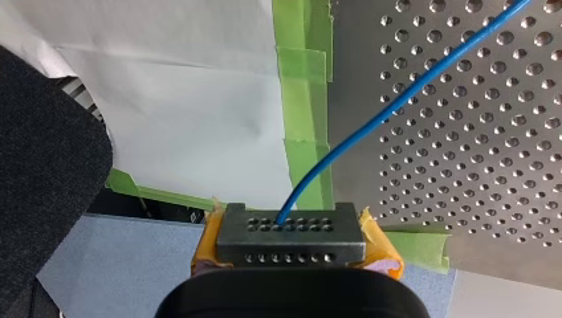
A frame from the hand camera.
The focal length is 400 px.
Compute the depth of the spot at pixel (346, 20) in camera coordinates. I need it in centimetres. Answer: approximately 26.7 cm
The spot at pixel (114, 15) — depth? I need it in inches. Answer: approximately 14.1 in
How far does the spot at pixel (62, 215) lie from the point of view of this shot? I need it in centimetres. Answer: approximately 44.8 cm
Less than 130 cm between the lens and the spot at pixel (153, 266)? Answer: yep
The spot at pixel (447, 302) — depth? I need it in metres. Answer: approximately 0.485 m
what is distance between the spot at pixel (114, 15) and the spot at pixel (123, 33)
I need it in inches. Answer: approximately 0.7 in
